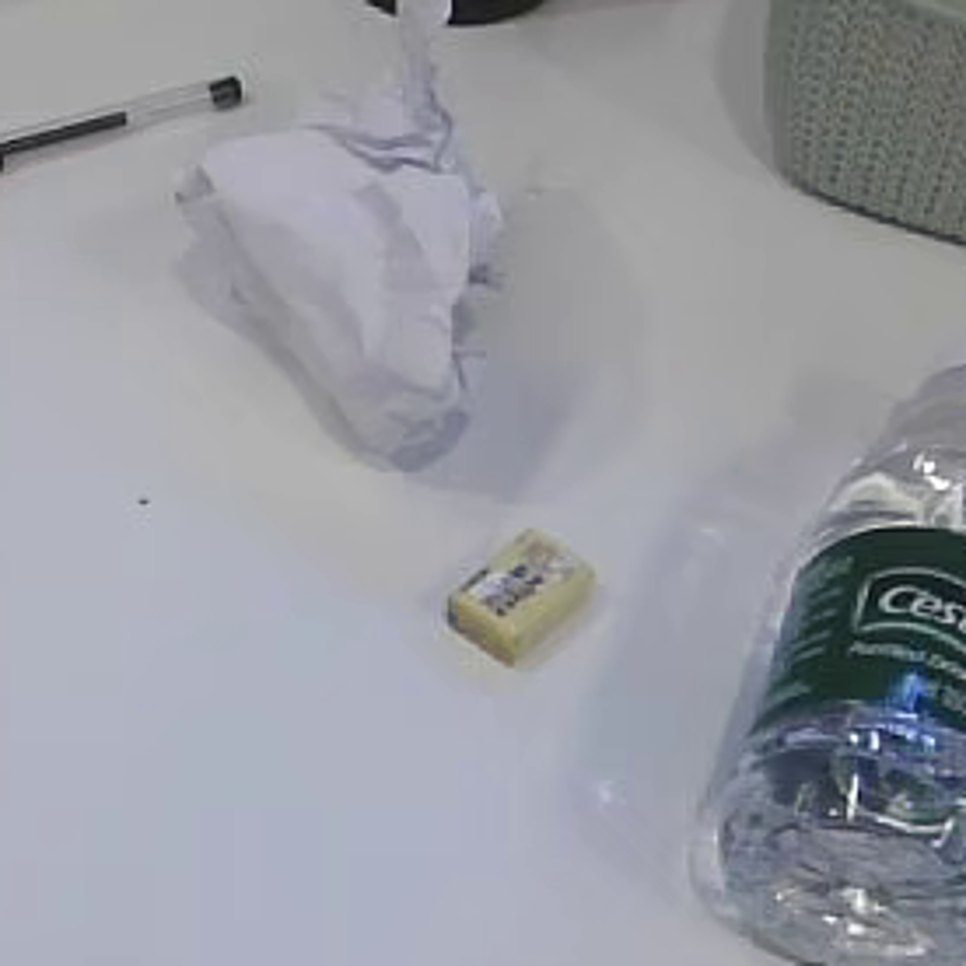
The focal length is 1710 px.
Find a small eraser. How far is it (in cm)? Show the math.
Position in the image: (523, 596)
Endpoints: (487, 562), (554, 629)
Apparent span = sqrt((554 - 487)^2 + (629 - 562)^2) = 95 px
Real span ≈ 2.4 cm
Distance = focal length * real span / apparent span = 1710 * 2.4 / 95 = 43.2 cm
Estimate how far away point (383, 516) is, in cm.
45.0
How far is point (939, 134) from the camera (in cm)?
49.7
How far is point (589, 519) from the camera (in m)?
0.452
